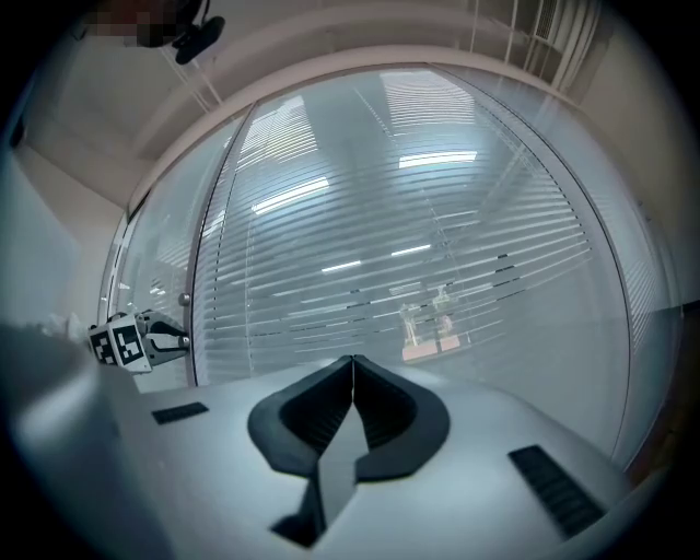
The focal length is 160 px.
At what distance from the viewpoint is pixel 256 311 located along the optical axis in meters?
0.255

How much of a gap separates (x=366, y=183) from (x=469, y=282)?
23.7 cm

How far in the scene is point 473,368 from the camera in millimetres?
172

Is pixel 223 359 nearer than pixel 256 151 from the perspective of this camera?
Yes

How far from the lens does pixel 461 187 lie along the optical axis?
0.785 feet

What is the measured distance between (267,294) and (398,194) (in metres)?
0.279

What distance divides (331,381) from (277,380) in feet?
0.652

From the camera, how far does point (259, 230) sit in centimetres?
30.0

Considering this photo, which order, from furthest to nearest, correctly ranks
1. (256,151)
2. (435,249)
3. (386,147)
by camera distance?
1. (256,151)
2. (386,147)
3. (435,249)

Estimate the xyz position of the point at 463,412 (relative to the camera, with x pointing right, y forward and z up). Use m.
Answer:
(0.150, 0.158, -0.183)

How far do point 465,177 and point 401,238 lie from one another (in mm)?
187

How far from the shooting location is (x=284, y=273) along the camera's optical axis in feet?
0.858

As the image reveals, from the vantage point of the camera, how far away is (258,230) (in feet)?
0.986

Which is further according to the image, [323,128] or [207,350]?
[323,128]

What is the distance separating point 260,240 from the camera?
292 mm

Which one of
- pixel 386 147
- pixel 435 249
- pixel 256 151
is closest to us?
pixel 435 249

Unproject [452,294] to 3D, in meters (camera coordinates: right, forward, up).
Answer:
(0.137, 0.203, -0.025)

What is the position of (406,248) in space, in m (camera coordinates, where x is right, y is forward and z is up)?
(0.081, 0.231, 0.040)

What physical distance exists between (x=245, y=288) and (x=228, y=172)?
0.436m

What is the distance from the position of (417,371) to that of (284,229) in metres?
0.310

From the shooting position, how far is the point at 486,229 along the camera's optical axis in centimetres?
21.3

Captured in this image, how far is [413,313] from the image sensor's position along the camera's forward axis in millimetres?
208
